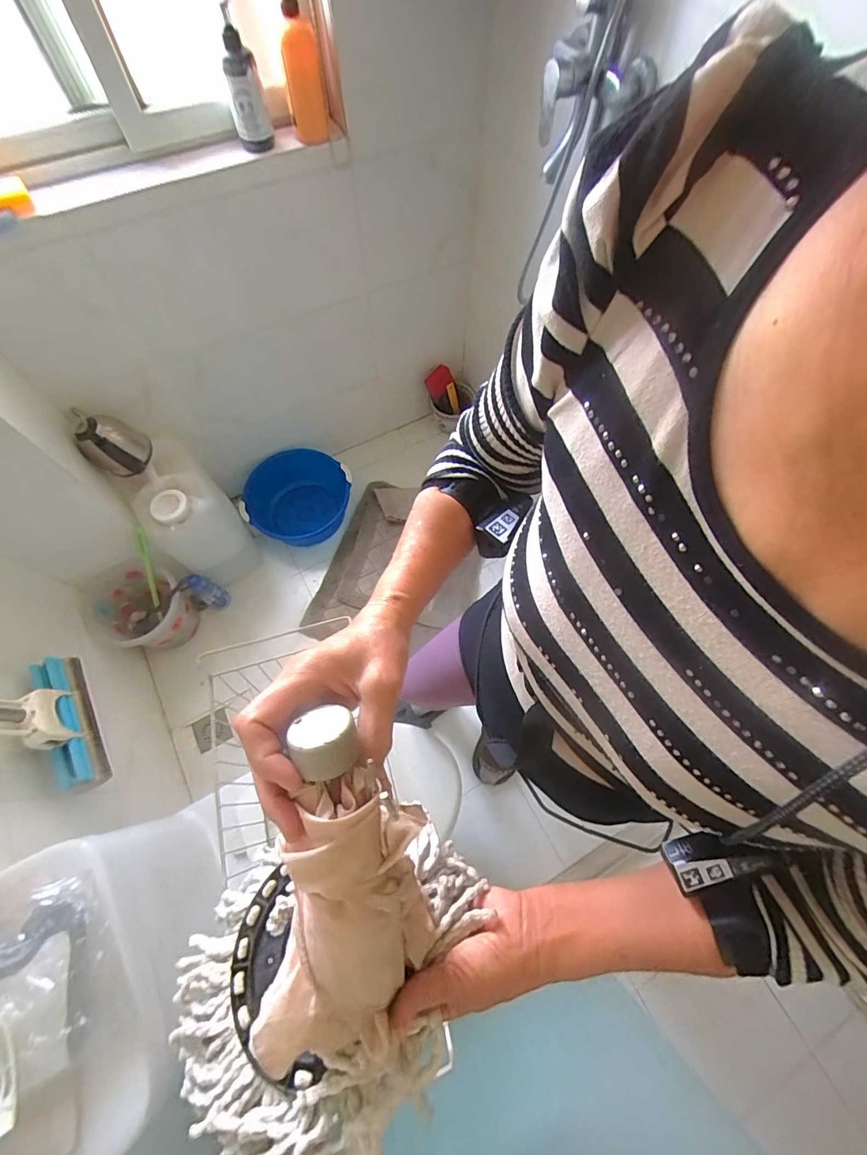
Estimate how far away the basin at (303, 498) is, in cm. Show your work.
Endpoints: (241, 497), (350, 497)
Actual size ≈ 38.0 cm
Size in pixels = 350 - 241 = 109 px
Focal length ≈ 440 px
Depth = focal length * actual size / size in pixels = 440 * 38.0 / 109 = 153.4 cm
